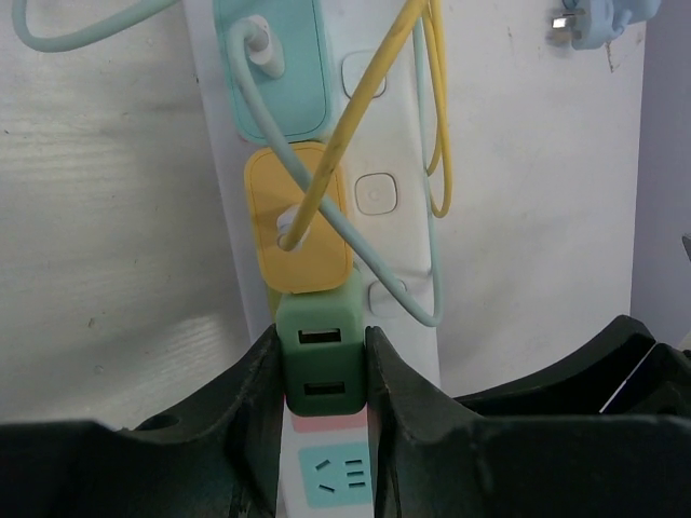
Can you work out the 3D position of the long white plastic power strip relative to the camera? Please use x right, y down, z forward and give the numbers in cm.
(1.1, -2.5, 15.9)
